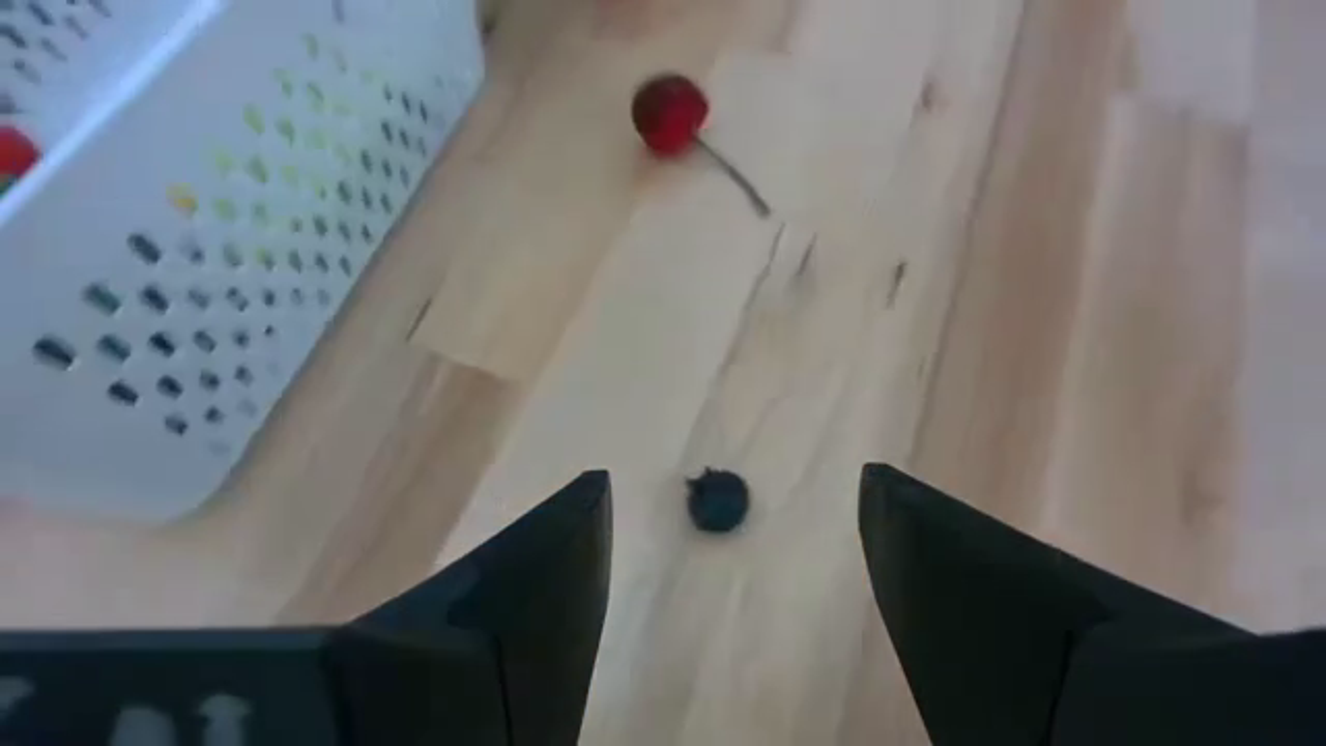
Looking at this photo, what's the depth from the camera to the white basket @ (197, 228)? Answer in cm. 12.6 centimeters
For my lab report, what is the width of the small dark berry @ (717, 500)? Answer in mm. 15 millimeters
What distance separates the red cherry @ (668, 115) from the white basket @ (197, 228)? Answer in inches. 5.0 inches
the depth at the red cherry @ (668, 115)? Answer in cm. 20.0 centimeters
